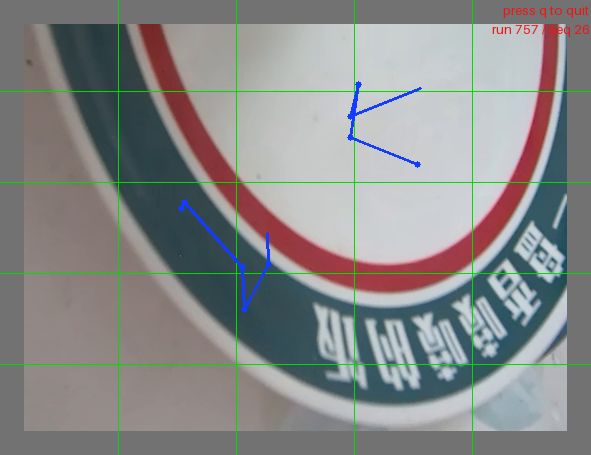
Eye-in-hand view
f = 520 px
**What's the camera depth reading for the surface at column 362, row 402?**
Estimated at 10 centimeters.

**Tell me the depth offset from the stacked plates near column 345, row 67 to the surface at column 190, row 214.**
My estimate is -3 centimeters.

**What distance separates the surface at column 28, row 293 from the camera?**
Close to 9 centimeters.

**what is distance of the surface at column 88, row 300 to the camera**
That's 10 centimeters.

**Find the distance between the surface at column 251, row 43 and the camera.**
Around 10 centimeters.

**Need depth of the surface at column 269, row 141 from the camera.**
Its depth is about 10 centimeters.

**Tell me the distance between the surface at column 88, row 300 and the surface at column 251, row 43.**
Around 6 centimeters, point to point.

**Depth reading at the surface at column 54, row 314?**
Around 10 centimeters.

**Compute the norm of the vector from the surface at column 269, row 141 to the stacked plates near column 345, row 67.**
3 centimeters

